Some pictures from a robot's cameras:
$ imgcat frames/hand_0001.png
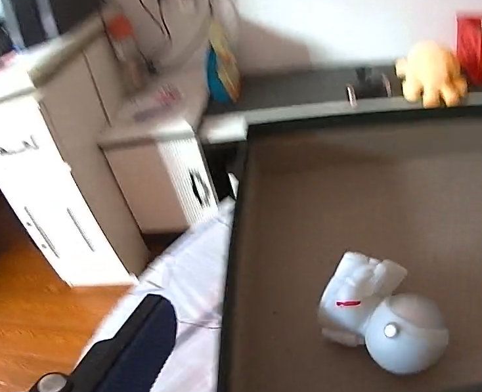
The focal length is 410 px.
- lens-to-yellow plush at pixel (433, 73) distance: 95.3cm
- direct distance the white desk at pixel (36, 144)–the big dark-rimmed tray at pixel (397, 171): 89.4cm
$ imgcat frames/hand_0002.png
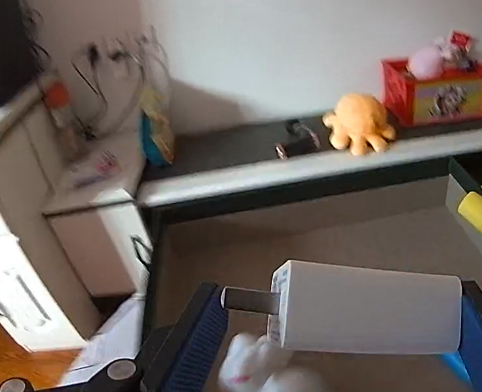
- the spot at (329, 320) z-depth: 9.3cm
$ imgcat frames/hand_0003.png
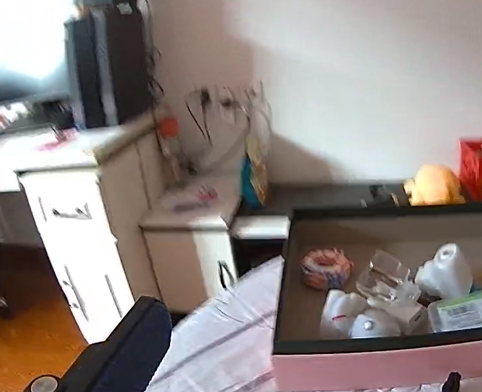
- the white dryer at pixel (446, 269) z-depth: 34.7cm
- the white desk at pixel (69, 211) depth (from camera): 112.7cm
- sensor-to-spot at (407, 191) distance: 127.7cm
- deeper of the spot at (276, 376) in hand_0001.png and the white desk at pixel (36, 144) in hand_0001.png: the white desk at pixel (36, 144) in hand_0001.png
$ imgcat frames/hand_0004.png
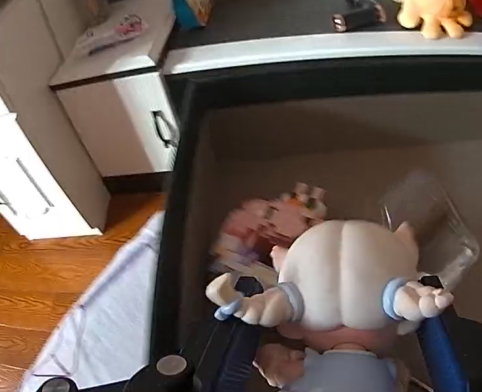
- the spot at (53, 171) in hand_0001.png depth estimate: 98.0cm
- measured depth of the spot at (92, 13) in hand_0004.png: 101.4cm
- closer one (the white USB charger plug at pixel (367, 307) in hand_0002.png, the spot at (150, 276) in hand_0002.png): the white USB charger plug at pixel (367, 307) in hand_0002.png
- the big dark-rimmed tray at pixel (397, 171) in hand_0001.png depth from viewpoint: 32.6cm
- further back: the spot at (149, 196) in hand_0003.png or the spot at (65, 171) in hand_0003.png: the spot at (149, 196) in hand_0003.png
